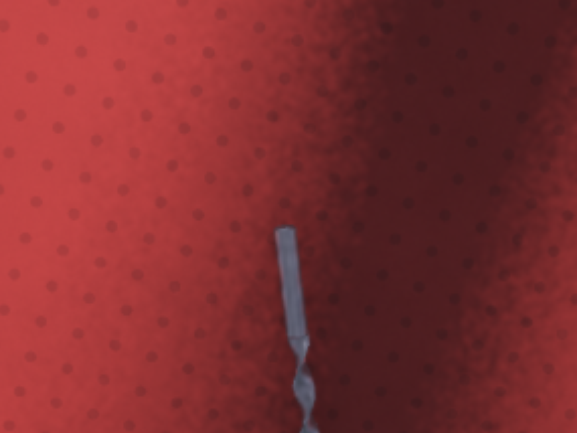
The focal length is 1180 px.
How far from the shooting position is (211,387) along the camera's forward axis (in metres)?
0.282

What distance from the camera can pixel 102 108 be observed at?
10.63 inches

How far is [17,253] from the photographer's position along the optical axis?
0.908ft

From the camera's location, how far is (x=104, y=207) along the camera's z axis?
10.80 inches

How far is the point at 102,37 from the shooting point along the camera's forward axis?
0.267m

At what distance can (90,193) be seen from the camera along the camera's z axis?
0.898 ft

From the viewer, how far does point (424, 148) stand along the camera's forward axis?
271mm

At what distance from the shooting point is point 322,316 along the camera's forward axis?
27.9 cm
